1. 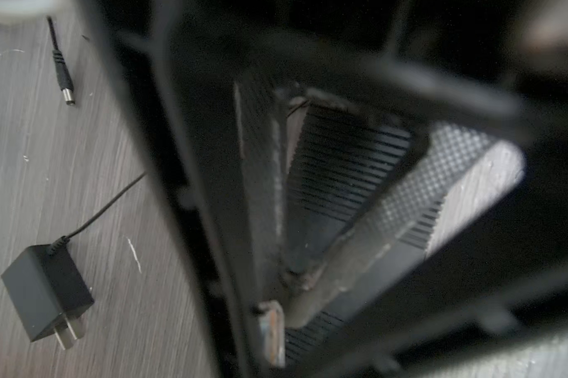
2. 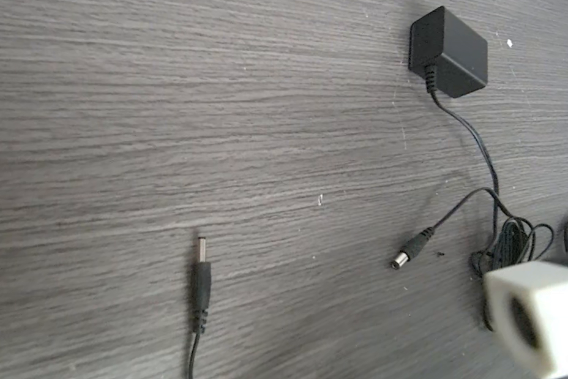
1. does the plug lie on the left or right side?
right
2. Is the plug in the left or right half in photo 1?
left
